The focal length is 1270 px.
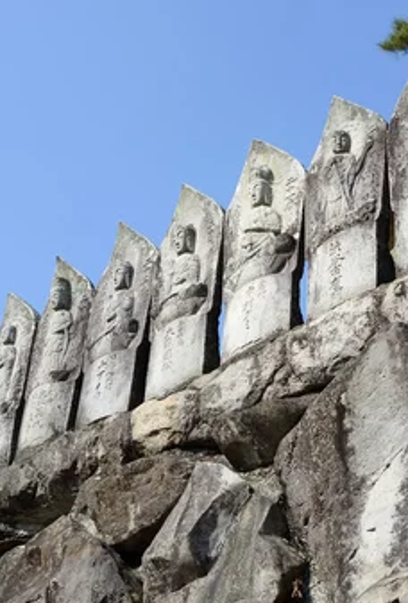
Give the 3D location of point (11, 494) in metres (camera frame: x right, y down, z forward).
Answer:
(-0.79, 0.79, 5.21)

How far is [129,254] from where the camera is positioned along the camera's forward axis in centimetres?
579

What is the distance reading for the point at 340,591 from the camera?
3677mm

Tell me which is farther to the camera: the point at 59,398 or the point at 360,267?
the point at 59,398

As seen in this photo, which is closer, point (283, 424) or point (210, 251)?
point (283, 424)

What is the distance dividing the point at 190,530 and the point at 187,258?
1507 millimetres

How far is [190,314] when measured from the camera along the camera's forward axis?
5142mm

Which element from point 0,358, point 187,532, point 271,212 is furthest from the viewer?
point 0,358

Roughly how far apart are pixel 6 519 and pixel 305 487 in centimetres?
177

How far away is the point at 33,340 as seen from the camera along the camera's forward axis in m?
6.09

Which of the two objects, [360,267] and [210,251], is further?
[210,251]

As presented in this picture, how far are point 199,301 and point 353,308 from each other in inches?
41.7

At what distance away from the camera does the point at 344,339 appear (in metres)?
4.19

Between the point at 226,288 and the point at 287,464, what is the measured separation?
109 cm

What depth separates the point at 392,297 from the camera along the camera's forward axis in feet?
13.6

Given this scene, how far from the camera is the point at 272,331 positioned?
4.61 meters

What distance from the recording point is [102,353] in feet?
18.0

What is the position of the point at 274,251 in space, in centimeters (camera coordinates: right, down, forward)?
(27, -19, 487)

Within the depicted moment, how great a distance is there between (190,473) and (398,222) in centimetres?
115

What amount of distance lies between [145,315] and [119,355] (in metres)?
0.22

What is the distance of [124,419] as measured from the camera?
4.94 meters

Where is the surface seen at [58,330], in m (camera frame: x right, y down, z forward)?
(-0.68, 0.13, 5.90)

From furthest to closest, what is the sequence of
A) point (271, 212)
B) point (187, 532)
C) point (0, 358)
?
point (0, 358) → point (271, 212) → point (187, 532)
